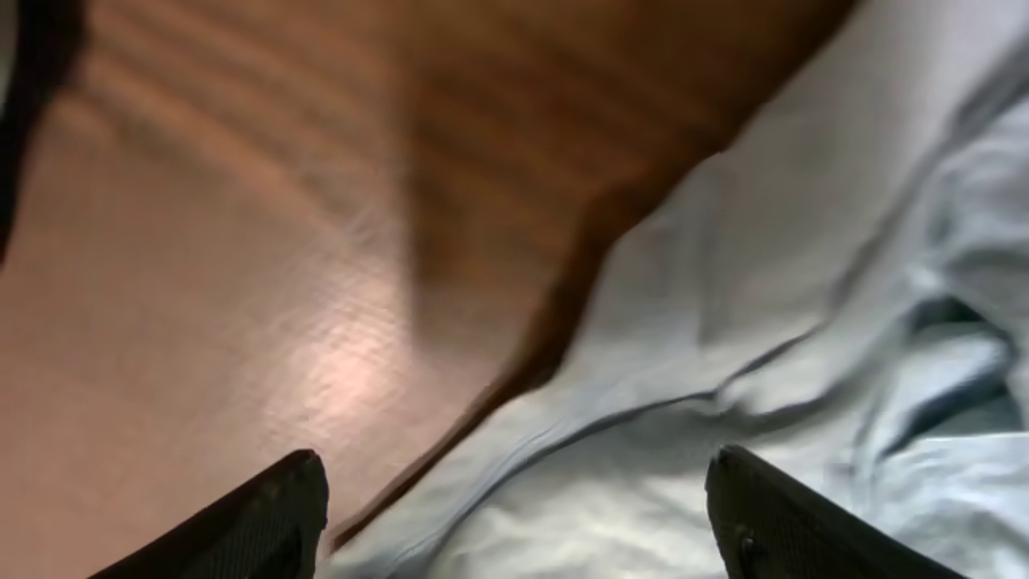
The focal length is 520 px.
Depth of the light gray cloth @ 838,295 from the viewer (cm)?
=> Its depth is about 14.1cm.
